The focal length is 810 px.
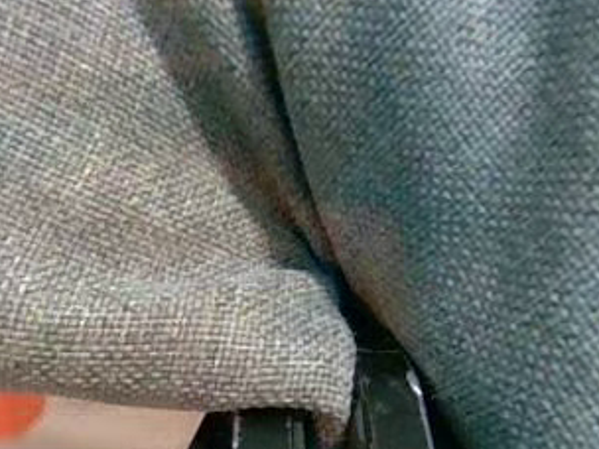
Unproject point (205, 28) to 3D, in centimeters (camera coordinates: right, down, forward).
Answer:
(-0.9, -1.9, 8.0)

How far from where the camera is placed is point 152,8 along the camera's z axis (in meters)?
0.081

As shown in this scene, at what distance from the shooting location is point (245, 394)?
74 millimetres

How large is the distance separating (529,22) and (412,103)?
0.013 metres

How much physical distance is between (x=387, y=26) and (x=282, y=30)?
1.0 centimetres

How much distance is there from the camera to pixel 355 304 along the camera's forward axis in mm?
86

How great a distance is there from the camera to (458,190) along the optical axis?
0.246 ft

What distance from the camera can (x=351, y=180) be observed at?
0.081 metres

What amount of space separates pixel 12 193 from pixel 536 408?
5.2 cm

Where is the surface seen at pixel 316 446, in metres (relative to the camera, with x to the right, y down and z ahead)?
(0.002, 0.022, 0.078)

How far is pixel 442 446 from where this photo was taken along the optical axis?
7.6 centimetres

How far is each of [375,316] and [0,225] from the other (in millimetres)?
39

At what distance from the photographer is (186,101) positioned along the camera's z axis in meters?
0.084

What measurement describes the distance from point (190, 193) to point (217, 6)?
0.019 meters

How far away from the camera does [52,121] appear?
0.078 m

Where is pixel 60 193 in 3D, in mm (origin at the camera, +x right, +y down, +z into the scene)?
(-23, -3, 76)

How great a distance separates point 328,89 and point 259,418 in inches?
1.27

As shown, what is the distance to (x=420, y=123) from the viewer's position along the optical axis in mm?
75
